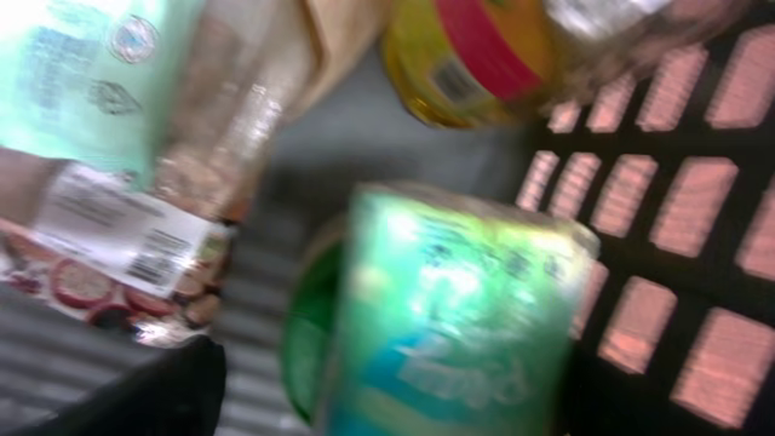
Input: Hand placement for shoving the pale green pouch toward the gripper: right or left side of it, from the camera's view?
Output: left
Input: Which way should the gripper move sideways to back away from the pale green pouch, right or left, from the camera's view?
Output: right
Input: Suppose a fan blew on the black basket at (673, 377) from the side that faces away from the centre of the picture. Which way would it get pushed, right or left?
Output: left
